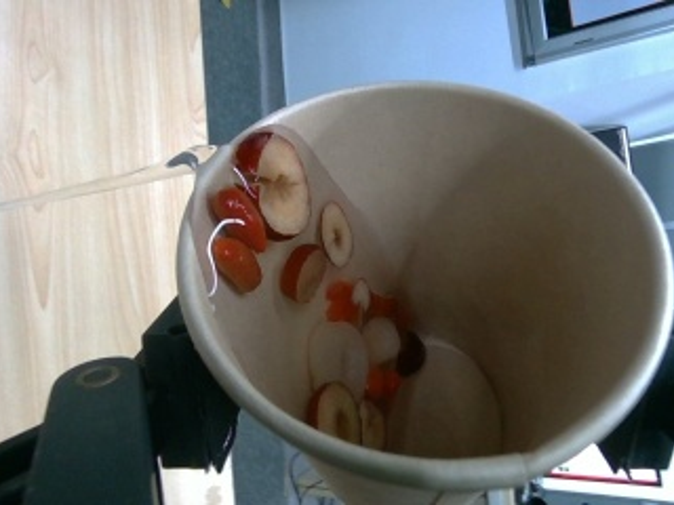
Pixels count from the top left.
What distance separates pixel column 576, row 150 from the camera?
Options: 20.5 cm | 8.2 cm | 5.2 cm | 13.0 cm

8.2 cm

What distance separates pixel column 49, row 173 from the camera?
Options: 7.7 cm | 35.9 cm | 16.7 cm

35.9 cm

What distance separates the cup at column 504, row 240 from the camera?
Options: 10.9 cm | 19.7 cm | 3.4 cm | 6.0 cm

10.9 cm

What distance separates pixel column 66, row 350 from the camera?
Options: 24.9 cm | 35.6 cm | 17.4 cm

35.6 cm

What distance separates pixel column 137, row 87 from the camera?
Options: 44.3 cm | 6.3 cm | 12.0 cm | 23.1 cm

44.3 cm

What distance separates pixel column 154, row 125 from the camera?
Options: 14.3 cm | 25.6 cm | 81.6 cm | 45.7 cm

45.7 cm

